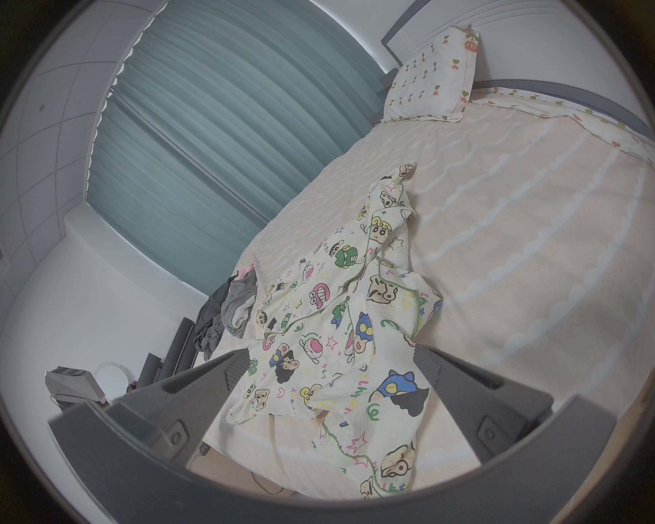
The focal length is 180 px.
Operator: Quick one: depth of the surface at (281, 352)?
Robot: 334 mm.
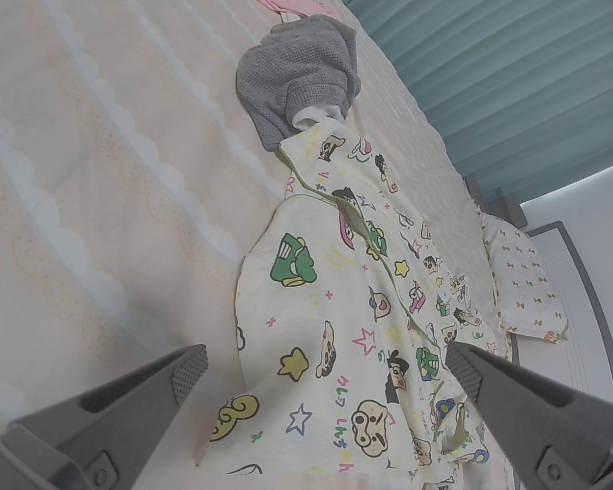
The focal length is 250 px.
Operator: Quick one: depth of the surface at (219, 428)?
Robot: 129 mm.
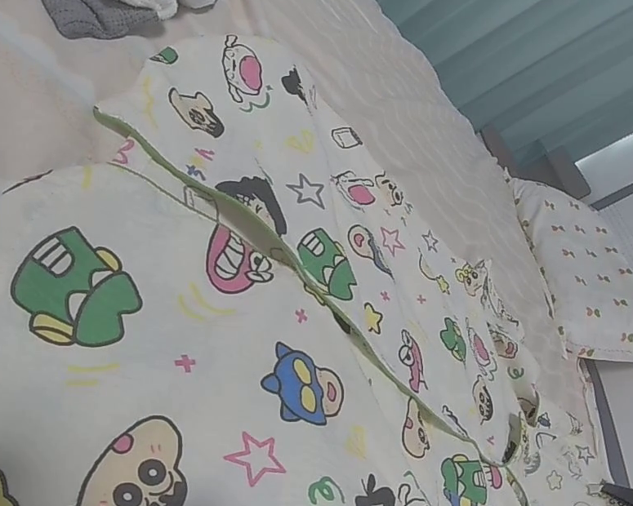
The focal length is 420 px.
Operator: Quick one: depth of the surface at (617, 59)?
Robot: 1353 mm.
